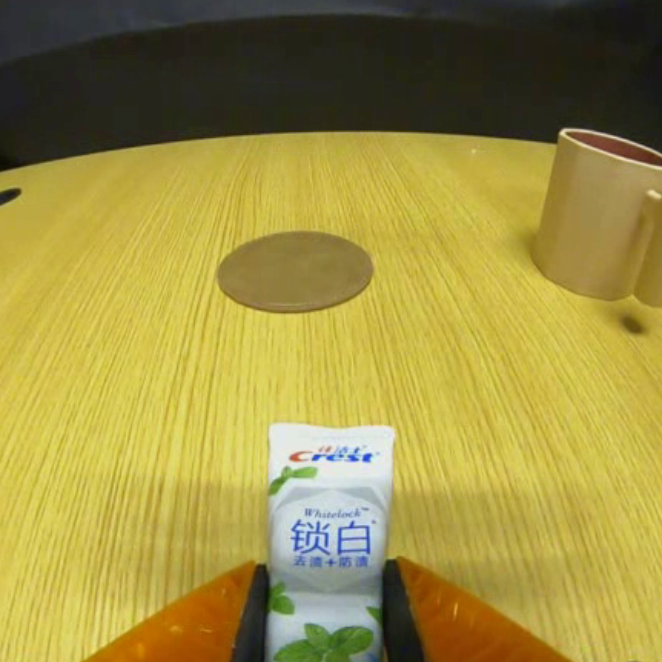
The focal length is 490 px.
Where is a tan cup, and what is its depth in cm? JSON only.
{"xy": [624, 197], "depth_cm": 20.3}
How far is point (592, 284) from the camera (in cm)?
25.6
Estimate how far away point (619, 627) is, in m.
0.126
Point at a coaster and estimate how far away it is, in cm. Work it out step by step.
Position in the image: (304, 269)
Edge pixels: (218, 271), (372, 271)
Span in the image = 372 - 218 = 154 px
Physical span ~ 9.3 cm
Distance = focal length * physical span / span in the image = 490 * 9.3 / 154 = 29.6 cm
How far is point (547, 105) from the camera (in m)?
0.483
